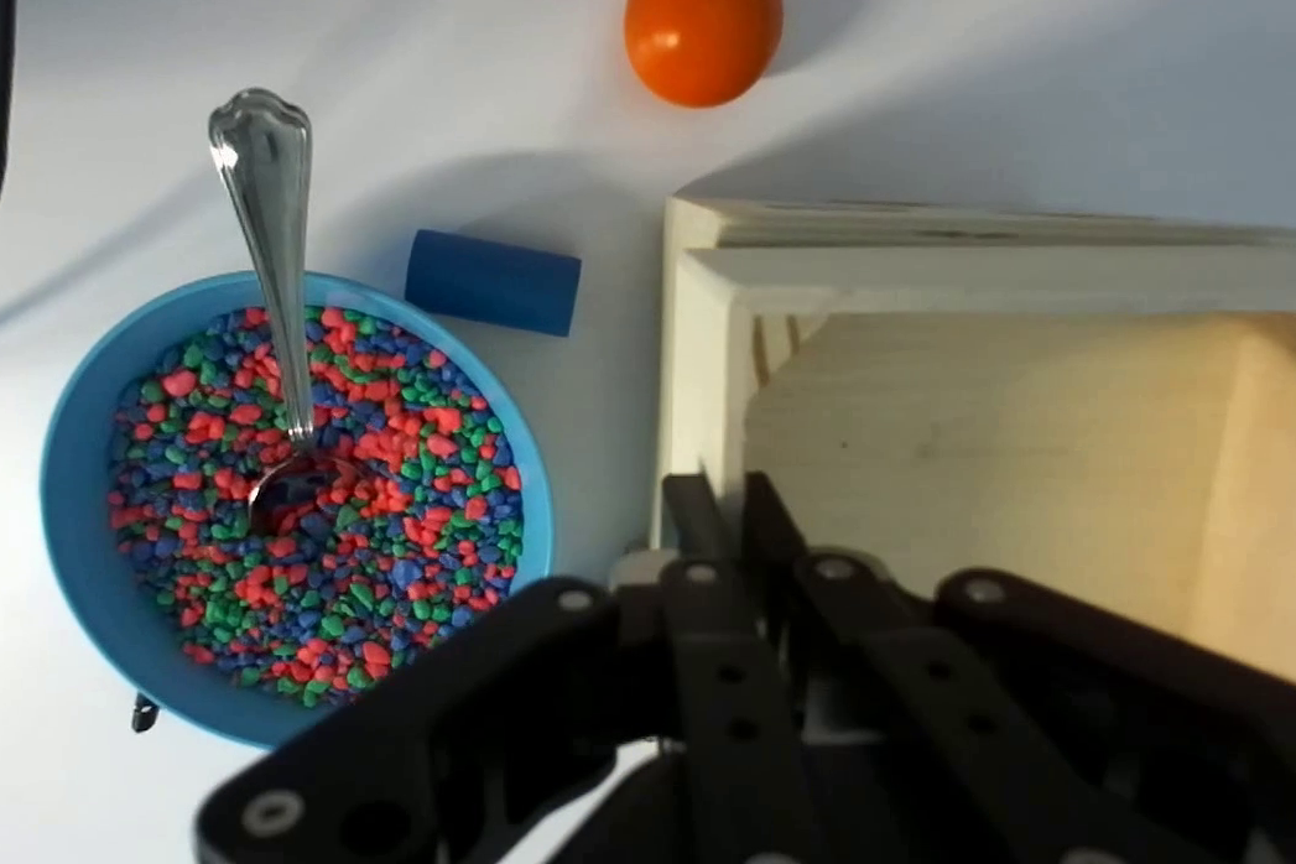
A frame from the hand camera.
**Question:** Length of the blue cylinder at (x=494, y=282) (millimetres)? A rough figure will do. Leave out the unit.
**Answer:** 61

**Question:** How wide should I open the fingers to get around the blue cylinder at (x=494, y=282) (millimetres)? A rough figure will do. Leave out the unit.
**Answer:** 30

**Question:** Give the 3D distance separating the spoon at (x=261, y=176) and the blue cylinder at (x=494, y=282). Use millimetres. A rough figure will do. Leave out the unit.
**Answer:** 107

